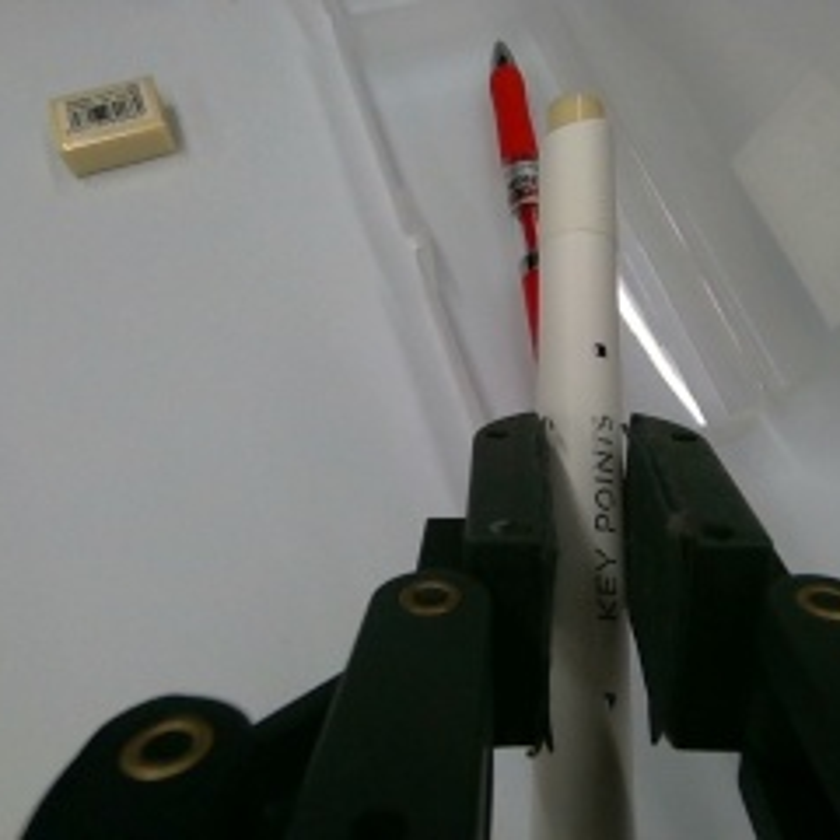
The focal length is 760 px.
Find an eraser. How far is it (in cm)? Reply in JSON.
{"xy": [106, 120], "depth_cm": 23.3}
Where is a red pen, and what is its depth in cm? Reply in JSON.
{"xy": [509, 92], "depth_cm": 24.3}
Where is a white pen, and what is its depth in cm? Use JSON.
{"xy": [582, 771], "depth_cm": 8.1}
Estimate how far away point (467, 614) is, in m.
0.066
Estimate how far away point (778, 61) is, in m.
0.184
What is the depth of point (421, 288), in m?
0.225
